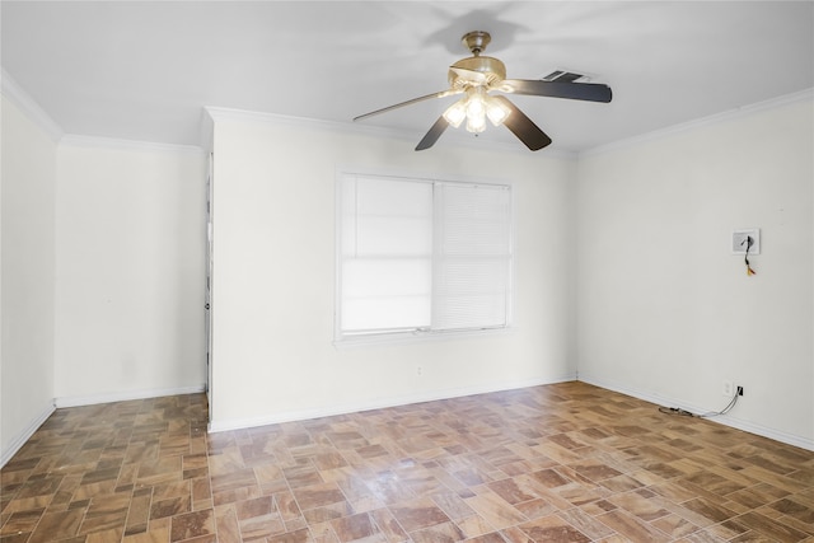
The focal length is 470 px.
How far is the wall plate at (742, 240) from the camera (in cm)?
372.1
